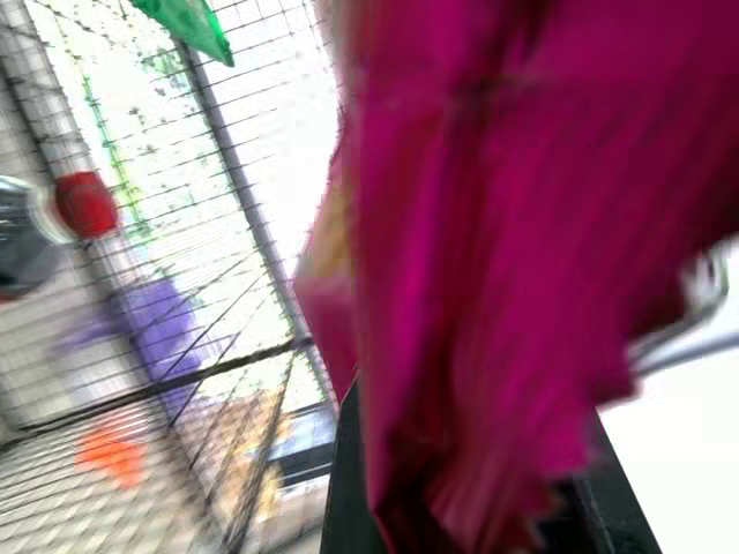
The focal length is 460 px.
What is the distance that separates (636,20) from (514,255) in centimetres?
2.9

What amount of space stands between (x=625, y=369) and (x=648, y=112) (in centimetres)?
3.3

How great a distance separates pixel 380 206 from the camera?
0.063 metres

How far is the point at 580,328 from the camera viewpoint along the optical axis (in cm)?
6.0

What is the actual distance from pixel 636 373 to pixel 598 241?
1.9 centimetres

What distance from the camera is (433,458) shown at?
0.065 metres

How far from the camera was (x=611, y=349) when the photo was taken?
61mm

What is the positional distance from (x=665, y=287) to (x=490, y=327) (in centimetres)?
2.2

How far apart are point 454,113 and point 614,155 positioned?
0.82 inches

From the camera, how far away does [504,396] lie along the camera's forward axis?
0.060 metres

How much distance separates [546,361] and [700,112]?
3.3 centimetres

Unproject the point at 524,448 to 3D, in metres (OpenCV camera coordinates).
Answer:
(0.022, 0.023, 0.061)

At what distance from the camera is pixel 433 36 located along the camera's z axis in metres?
0.059

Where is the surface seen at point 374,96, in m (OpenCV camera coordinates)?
(0.002, -0.025, 0.063)

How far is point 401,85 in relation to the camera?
0.200 feet

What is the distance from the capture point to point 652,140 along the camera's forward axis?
0.181 ft

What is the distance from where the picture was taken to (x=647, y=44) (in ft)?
0.166

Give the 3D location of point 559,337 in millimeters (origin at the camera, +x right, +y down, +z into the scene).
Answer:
(26, 8, 60)
